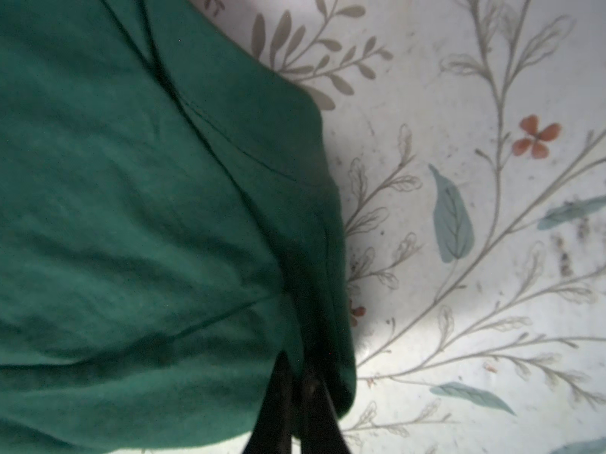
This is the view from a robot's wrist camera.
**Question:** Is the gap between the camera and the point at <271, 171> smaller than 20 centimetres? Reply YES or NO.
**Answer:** YES

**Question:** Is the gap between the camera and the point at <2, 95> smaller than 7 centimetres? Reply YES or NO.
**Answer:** NO

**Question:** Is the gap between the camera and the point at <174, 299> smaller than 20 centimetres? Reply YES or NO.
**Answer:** YES

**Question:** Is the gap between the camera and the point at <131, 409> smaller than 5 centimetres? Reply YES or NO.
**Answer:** NO

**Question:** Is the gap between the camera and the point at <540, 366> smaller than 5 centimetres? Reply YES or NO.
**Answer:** NO

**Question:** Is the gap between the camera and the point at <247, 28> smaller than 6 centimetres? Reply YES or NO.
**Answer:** NO

